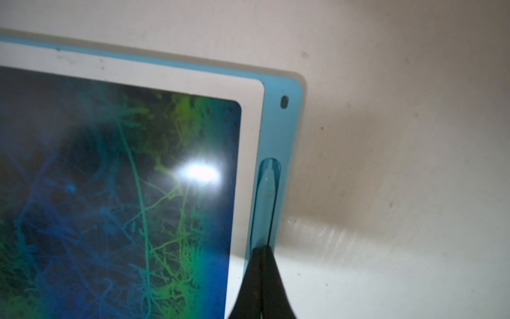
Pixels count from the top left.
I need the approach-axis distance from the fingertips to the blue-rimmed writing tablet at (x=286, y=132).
14 millimetres
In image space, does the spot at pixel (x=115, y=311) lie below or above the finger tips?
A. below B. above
A.
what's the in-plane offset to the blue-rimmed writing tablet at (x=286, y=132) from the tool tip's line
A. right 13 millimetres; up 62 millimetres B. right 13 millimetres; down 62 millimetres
A.
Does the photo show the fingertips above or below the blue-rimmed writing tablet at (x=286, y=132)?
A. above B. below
B.
